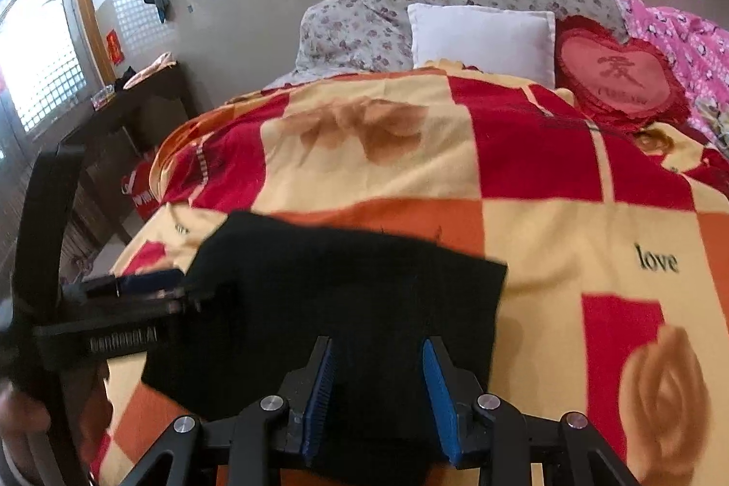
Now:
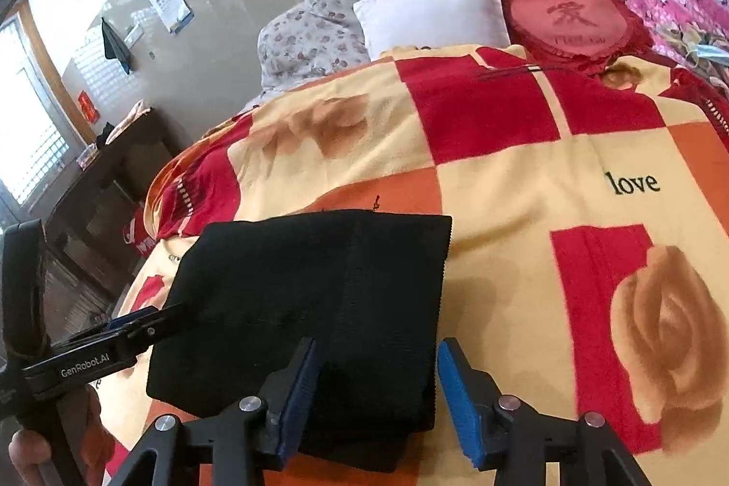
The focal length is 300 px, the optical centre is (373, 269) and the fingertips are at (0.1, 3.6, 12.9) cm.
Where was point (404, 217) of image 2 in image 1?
[464, 256]
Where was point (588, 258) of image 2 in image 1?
[610, 325]
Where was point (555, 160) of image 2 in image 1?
[594, 222]
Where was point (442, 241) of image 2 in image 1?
[496, 289]
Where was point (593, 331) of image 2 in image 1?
[604, 393]
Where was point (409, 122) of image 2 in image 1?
[464, 149]
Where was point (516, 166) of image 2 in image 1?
[559, 219]
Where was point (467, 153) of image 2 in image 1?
[515, 194]
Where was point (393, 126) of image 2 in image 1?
[447, 149]
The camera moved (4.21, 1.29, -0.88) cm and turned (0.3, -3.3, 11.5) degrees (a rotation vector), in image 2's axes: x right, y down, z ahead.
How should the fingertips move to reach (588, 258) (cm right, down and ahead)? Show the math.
In image 1: (610, 325)
Lens distortion: too large to triangulate
Estimated depth ≈ 16.4 cm
Right of the camera ≈ 14.5 cm
Down from the camera ≈ -0.7 cm
Offset = (right, down, depth) − fingertips = (14.5, -0.7, 16.4) − (0.1, 3.6, 12.9) = (14.4, -4.3, 3.5) cm
Between the fingers? no
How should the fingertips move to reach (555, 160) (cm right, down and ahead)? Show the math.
In image 1: (594, 222)
Lens distortion: too large to triangulate
Estimated depth ≈ 21.4 cm
Right of the camera ≈ 15.9 cm
Down from the camera ≈ -9.5 cm
Offset = (right, down, depth) − fingertips = (15.9, -9.5, 21.4) − (0.1, 3.6, 12.9) = (15.8, -13.1, 8.5) cm
Between the fingers? no
